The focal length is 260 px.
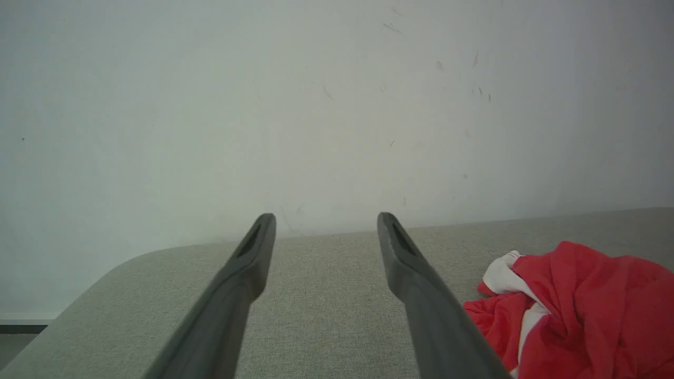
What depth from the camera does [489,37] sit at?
43.0 centimetres

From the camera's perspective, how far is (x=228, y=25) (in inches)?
16.46

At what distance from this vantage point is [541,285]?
0.214 m

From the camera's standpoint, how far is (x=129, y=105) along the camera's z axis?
0.465m

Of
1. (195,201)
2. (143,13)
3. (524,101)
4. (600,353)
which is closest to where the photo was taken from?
(600,353)

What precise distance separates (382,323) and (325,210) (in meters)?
0.332

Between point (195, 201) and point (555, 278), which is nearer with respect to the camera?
point (555, 278)

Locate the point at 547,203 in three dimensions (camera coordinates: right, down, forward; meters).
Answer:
(0.478, 0.051, 0.568)

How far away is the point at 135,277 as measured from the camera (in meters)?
0.399

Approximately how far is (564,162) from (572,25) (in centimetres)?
26.5

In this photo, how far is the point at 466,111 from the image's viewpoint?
1.584 feet

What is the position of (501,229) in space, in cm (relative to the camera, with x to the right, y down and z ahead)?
(24.5, 7.1, 37.8)

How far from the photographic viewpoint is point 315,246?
407mm

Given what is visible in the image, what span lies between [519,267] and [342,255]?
21.6 centimetres

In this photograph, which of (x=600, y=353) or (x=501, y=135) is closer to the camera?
(x=600, y=353)

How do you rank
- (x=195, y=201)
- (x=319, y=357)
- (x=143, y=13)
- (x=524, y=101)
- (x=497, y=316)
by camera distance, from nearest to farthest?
(x=497, y=316), (x=319, y=357), (x=143, y=13), (x=524, y=101), (x=195, y=201)

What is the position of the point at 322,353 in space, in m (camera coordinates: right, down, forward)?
(-0.012, 0.161, 0.239)

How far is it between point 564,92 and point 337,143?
43.8cm

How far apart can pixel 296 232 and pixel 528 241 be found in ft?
1.433

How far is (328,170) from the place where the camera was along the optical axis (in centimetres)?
53.0

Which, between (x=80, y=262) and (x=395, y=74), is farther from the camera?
(x=80, y=262)

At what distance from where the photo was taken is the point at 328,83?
18.04 inches

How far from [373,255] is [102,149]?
21.89 inches
